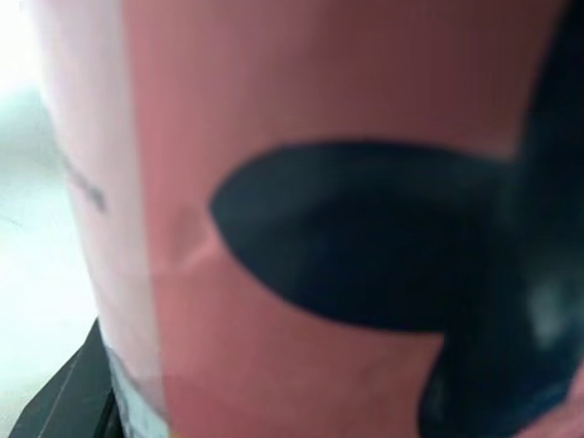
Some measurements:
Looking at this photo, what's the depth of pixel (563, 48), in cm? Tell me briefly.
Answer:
Estimated at 4.2 centimetres.
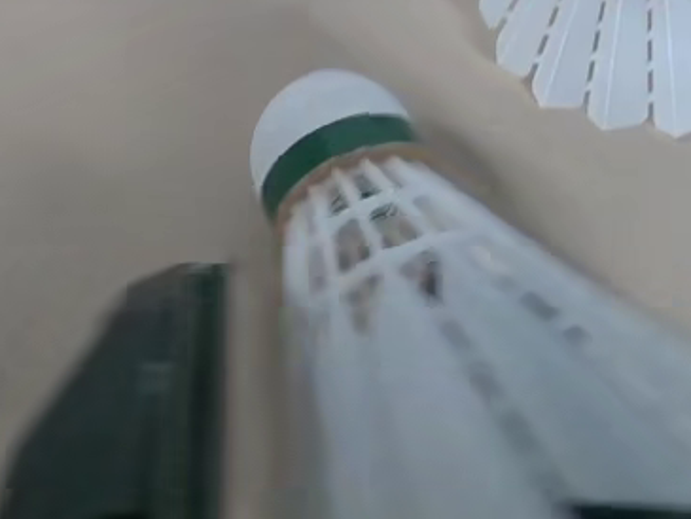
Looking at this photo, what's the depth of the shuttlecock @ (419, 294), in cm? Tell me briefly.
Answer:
Estimated at 8.3 centimetres.
